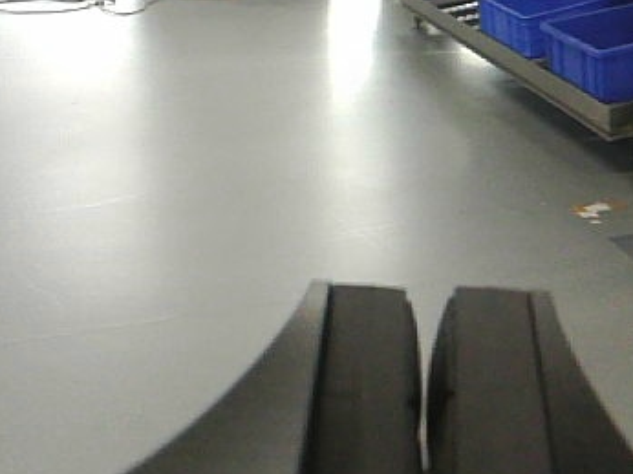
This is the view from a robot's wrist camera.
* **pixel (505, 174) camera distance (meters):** 2.49
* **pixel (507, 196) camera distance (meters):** 2.35
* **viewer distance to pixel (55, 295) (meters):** 1.97
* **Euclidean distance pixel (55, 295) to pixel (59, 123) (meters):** 1.06
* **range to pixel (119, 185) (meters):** 2.48
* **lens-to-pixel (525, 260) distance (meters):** 2.02
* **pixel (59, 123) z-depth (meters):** 2.89
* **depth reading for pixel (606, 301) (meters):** 1.89
